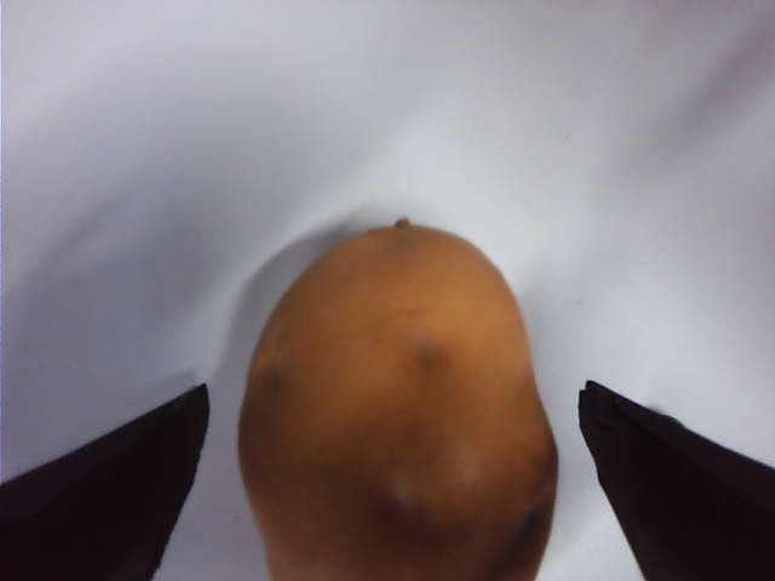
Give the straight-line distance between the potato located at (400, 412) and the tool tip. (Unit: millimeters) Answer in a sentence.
That's about 33 millimetres.
